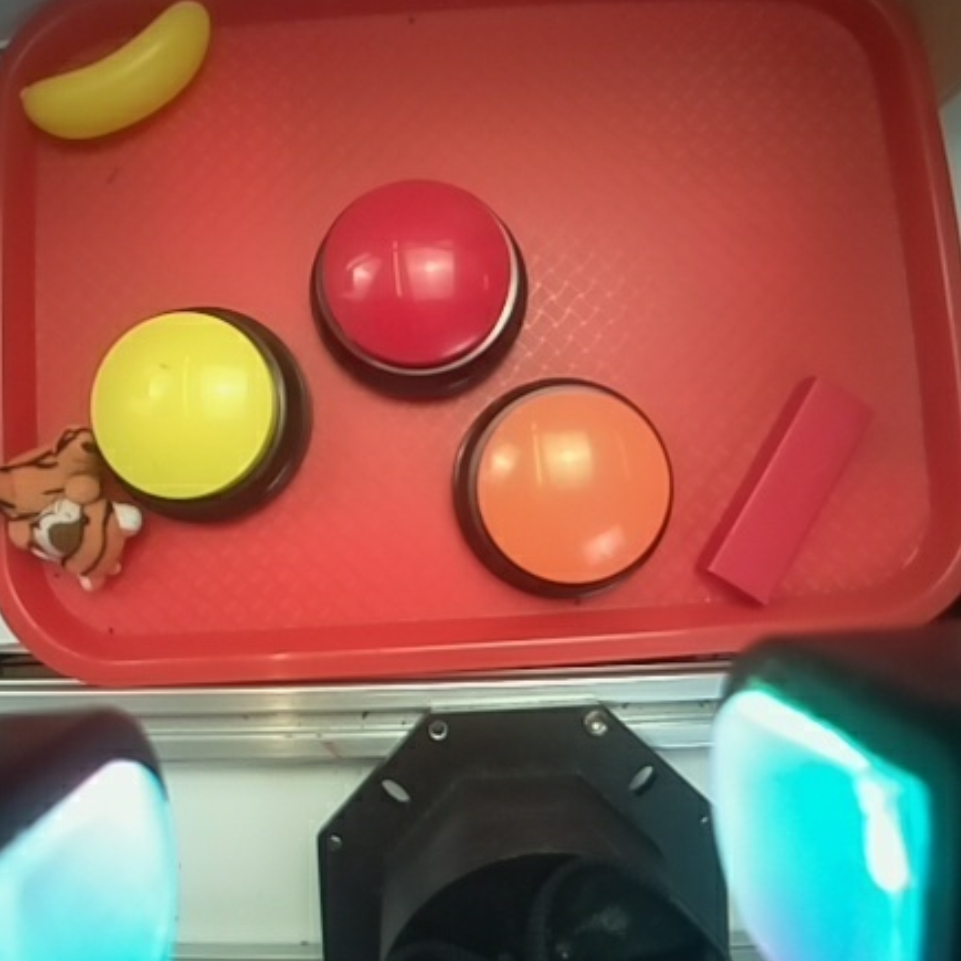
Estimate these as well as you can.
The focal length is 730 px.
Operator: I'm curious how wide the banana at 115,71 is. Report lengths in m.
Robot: ~0.031 metres
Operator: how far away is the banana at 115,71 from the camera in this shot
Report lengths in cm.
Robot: ~31.4 centimetres
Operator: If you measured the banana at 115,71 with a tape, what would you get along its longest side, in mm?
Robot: ~89 millimetres
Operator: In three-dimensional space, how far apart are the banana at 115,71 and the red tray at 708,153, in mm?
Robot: ~274 millimetres
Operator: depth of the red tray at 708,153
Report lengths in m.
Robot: ~0.336 metres
